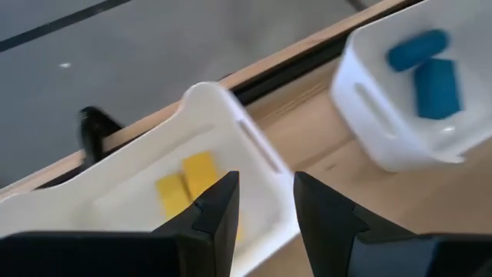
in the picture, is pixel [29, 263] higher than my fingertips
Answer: No.
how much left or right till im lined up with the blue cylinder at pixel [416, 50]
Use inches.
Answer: About 7.1 inches to the right.
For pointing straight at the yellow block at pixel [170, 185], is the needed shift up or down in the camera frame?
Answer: Down, in the camera frame.
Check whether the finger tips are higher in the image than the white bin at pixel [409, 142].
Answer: No.
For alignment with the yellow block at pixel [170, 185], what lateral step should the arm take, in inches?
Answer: Roughly 3.4 inches to the left for the yellow block at pixel [170, 185].
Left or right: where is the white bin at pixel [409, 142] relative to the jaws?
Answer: It's right for the white bin at pixel [409, 142].
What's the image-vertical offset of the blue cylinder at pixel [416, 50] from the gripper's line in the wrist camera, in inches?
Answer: 2.2 inches up relative to the gripper axis.
